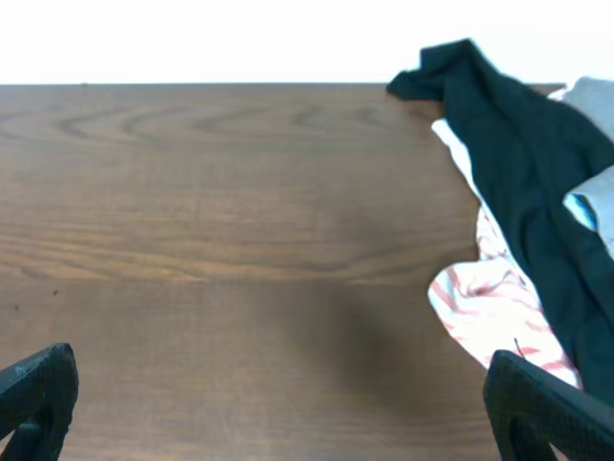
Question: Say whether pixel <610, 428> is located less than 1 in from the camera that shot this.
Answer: No

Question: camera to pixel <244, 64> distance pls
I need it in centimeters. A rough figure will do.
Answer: 61 cm

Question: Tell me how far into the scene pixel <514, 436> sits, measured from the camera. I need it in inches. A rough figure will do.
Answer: 3 in

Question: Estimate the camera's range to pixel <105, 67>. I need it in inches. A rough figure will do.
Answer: 24 in

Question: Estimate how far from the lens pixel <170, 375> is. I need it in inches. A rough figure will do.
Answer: 14 in

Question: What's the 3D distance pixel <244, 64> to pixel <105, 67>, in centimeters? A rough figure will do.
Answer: 21 cm

